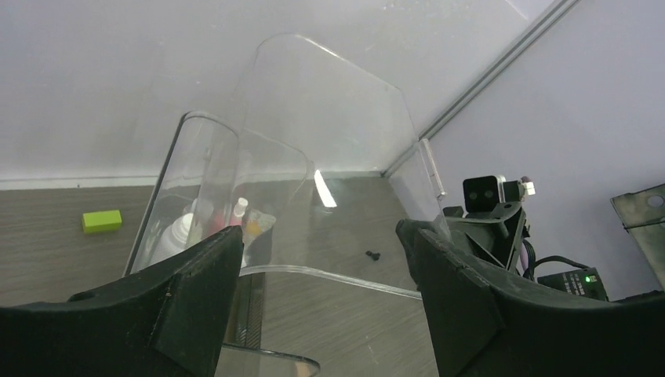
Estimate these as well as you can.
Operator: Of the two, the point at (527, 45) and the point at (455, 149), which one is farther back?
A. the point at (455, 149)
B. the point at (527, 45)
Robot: A. the point at (455, 149)
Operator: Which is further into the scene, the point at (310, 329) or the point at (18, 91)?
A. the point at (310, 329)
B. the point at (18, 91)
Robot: A. the point at (310, 329)
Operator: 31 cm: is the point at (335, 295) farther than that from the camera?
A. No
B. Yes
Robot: B. Yes
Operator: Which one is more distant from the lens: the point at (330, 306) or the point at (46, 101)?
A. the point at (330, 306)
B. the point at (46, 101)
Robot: A. the point at (330, 306)
